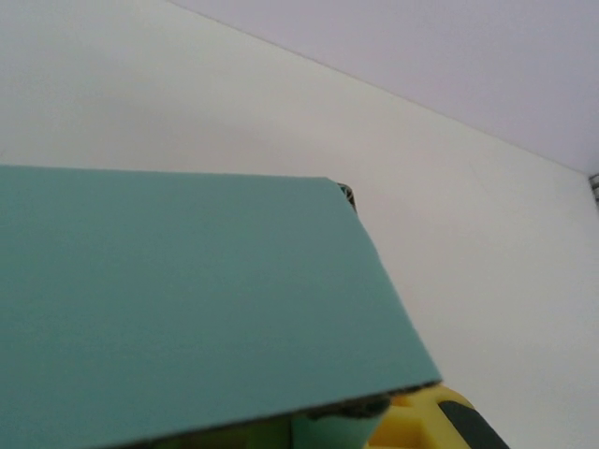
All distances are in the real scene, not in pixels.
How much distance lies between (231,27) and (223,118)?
0.130 m

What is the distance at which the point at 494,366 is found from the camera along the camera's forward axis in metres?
0.346

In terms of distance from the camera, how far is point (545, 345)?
0.382 m

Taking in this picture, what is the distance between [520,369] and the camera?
356mm

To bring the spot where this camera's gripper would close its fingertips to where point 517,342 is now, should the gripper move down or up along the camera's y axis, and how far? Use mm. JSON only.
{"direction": "down", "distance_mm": 86}

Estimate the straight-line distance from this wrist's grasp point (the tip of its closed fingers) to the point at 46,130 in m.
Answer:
0.291

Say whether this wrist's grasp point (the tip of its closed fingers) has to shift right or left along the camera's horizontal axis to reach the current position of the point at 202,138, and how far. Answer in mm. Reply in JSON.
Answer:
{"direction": "left", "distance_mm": 90}

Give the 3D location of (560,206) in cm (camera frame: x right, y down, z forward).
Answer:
(36.0, -2.4, 50.4)

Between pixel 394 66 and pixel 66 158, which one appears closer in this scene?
pixel 66 158

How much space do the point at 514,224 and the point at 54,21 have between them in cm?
52.9

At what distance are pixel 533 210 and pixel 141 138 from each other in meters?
0.474

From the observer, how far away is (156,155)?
30.5cm

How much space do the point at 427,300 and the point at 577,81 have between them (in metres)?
0.302

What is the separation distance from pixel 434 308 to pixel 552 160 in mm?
353

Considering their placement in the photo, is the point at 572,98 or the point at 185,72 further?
the point at 572,98

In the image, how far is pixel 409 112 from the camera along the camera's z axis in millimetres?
460

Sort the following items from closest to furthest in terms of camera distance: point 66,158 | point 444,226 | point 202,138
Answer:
point 66,158, point 202,138, point 444,226

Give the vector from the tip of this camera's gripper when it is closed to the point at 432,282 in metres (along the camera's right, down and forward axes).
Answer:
(0.129, 0.022, 0.267)

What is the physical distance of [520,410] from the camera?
13.23 inches

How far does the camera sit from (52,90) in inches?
11.58

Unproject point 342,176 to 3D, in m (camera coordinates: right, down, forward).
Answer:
(0.041, -0.048, 0.373)

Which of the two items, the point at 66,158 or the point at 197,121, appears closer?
the point at 66,158

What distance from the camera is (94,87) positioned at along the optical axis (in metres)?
0.309

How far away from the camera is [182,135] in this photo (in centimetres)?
32.3

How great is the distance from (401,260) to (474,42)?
241 millimetres

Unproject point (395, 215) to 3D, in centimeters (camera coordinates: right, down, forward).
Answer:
(9.7, -0.8, 37.9)

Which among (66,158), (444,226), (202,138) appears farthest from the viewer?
(444,226)
